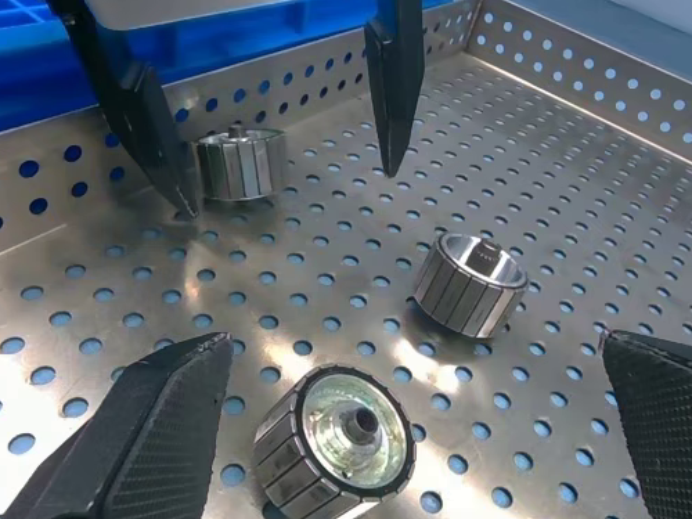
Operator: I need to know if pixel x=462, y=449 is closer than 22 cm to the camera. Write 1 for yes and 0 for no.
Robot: 1
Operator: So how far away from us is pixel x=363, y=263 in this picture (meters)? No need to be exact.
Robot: Roughly 0.22 m.
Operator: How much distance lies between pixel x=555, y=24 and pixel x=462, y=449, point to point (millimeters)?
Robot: Roughly 311 mm.
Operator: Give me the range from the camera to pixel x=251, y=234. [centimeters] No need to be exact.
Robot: Roughly 22 cm.
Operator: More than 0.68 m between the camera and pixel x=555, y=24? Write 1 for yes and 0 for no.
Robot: 0
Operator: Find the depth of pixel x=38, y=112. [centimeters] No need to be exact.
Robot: Roughly 19 cm.
